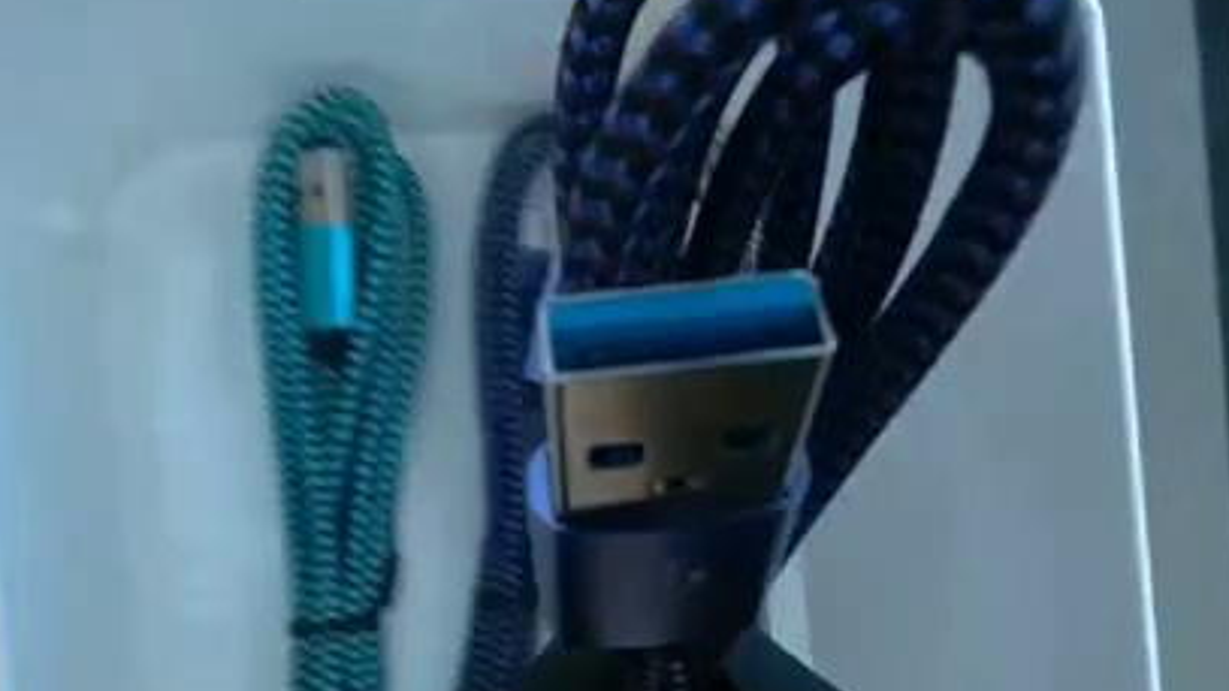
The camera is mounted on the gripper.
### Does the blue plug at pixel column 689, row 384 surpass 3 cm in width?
no

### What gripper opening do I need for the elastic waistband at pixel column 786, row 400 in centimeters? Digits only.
not in this picture

